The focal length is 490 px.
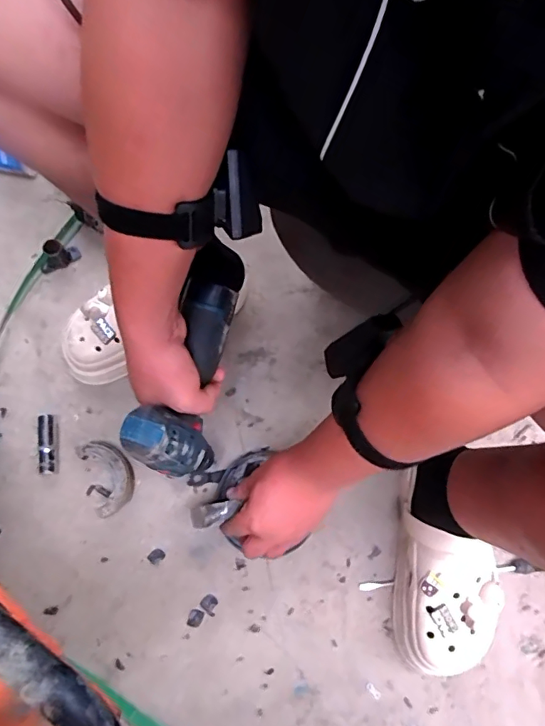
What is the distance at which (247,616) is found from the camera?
1.930ft

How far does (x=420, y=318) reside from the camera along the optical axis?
323 mm

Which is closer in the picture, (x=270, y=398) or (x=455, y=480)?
(x=455, y=480)

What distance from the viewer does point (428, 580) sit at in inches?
21.38

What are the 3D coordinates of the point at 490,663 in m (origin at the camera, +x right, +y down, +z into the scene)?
(0.264, 0.366, 0.583)

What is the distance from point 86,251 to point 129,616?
1.760 ft

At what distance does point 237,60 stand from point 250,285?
449 millimetres

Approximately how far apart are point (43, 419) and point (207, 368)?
305 millimetres

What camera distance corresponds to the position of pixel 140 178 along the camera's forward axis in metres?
0.323

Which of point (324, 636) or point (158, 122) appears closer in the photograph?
point (158, 122)

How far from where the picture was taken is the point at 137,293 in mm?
383

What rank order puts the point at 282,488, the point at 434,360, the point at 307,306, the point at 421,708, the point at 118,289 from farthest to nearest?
the point at 307,306 → the point at 421,708 → the point at 282,488 → the point at 118,289 → the point at 434,360

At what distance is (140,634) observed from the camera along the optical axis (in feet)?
1.910

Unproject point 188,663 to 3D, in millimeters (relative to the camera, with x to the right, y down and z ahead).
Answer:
(-100, 359, 571)

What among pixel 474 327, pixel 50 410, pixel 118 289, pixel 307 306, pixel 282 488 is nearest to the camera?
pixel 474 327

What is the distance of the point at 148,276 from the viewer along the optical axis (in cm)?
37.7

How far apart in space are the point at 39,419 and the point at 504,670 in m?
0.668

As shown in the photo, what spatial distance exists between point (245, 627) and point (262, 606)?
1.23 inches

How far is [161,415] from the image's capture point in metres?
0.432

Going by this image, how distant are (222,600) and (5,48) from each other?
22.52 inches

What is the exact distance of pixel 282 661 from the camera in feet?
1.891

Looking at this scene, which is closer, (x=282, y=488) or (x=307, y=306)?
(x=282, y=488)

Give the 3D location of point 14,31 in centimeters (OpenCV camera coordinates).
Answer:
(-15.8, -20.2, 31.1)
